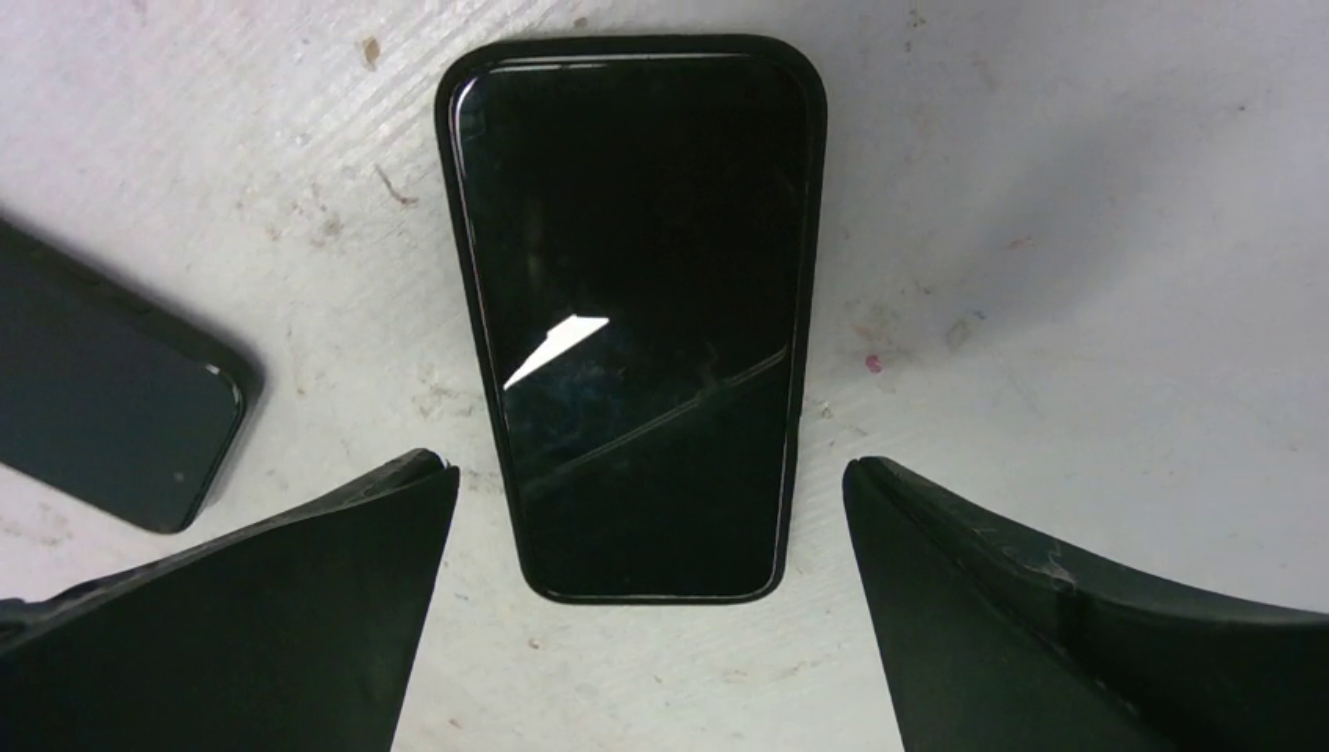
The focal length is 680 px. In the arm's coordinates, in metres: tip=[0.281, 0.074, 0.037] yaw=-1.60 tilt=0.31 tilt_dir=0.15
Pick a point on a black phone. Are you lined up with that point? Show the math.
Black phone: at (635, 314)
Spot straight below the gripper: (651, 410)
Error right in the image ≈ -0.004 m
Error up in the image ≈ 0.026 m
Image right, in the arm's axes = (cos(yaw), sin(yaw)) = (cos(-1.60), sin(-1.60)) = (-0.029, -1.000)
Image up, in the arm's axes = (-sin(yaw), cos(yaw)) = (1.000, -0.029)
Move = error right × image right + error up × image up = -0.004 × (-0.029, -1.000) + 0.026 × (1.000, -0.029) = (0.026, 0.003) m
Goal = tip + move = (0.281, 0.074) + (0.026, 0.003) = (0.307, 0.077) m
Distance to move = √(0.026² + 0.003²) = 0.026 m
Lined up (within 0.02 m)? 0.026 ≥ 0.02, so no
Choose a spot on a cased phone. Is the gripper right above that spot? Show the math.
Cased phone: at (102, 392)
Spot straight below the gripper: (651, 410)
Error right in the image ≈ -0.141 m
Error up in the image ≈ -0.001 m
Image right, in the arm's axes = (cos(yaw), sin(yaw)) = (cos(-1.60), sin(-1.60)) = (-0.029, -1.000)
Image up, in the arm's axes = (-sin(yaw), cos(yaw)) = (1.000, -0.029)
Move = error right × image right + error up × image up = -0.141 × (-0.029, -1.000) + (-0.001) × (1.000, -0.029) = (0.003, 0.141) m
Goal = tip + move = (0.281, 0.074) + (0.003, 0.141) = (0.284, 0.215) m
Distance to move = √(0.003² + 0.141²) = 0.141 m
Lined up (within 0.02 m)? 0.141 ≥ 0.02, so no
